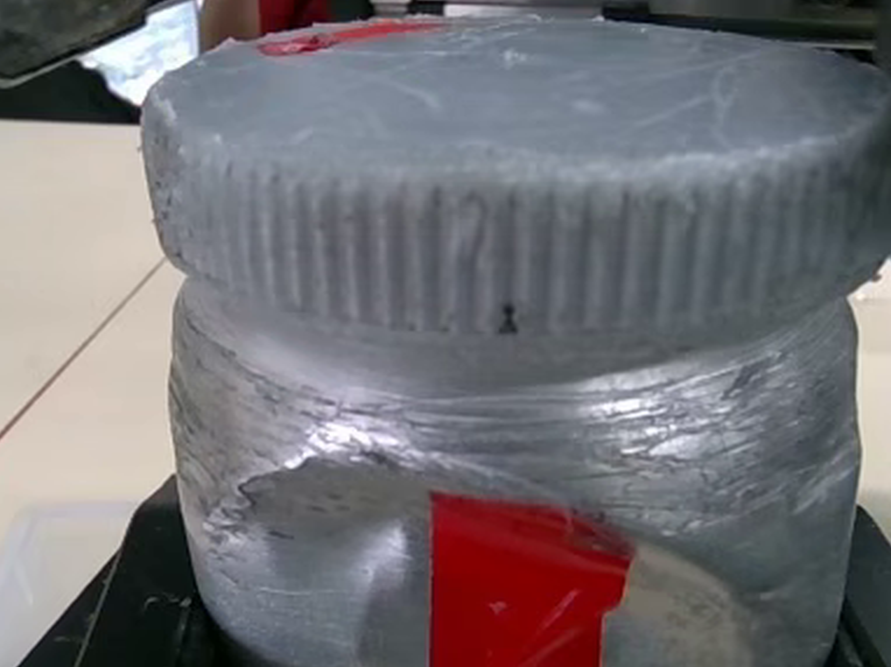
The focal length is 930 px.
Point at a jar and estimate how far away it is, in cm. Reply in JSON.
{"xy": [514, 549], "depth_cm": 5.6}
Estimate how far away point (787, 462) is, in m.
0.058
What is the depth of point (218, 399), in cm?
6.1
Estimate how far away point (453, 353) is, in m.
0.053
